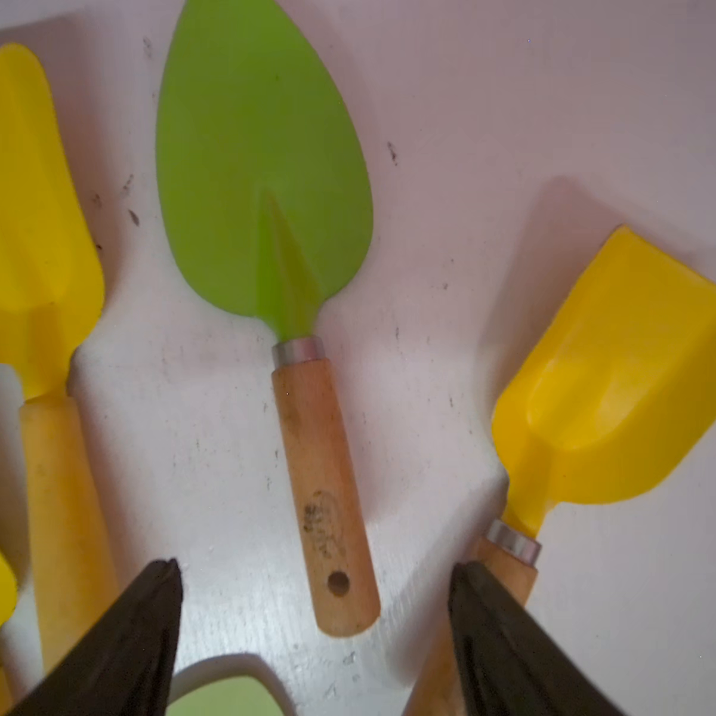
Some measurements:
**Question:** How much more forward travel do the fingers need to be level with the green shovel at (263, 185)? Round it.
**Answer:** Estimated 10 centimetres.

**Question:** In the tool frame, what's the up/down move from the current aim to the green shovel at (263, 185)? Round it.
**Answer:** It's 7 centimetres up.

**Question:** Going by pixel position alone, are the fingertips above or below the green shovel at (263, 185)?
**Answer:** The fingertips appear below the green shovel at (263, 185) in the photo.

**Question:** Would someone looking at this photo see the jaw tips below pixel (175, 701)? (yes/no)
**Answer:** No.

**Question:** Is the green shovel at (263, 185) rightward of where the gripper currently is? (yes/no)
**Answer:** No

